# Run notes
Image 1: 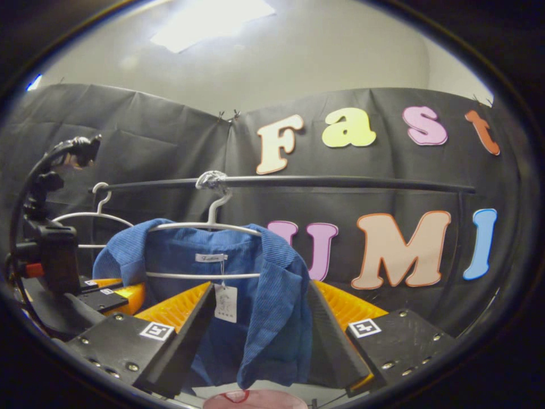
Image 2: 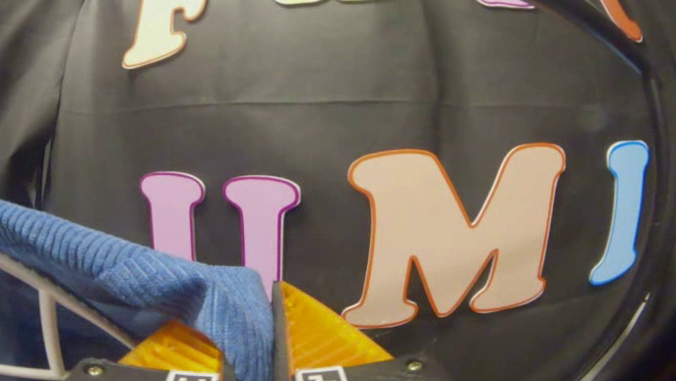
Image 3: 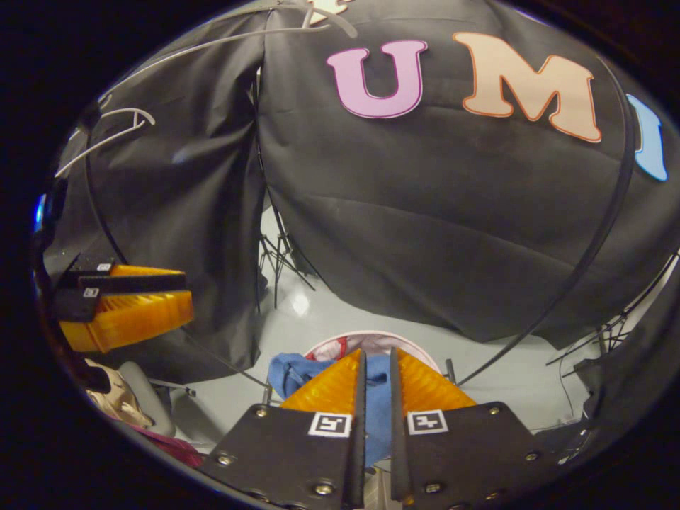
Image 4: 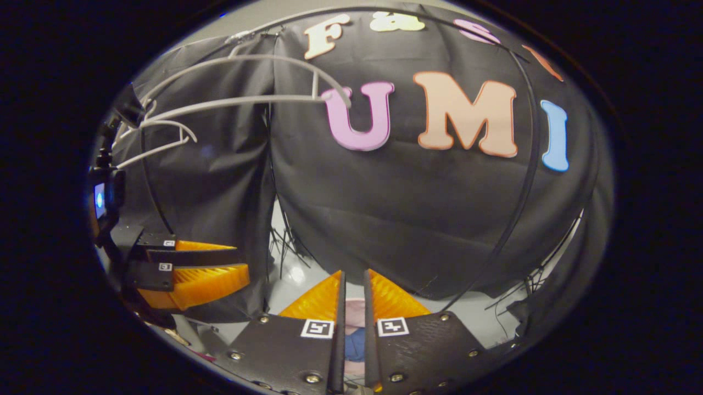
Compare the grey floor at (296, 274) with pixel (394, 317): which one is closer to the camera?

pixel (394, 317)

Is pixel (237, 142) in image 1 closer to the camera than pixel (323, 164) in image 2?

no

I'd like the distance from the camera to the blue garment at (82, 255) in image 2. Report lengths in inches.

3.3 inches

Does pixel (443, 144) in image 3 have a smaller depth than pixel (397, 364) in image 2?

no

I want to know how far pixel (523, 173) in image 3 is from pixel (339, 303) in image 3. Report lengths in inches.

38.4 inches

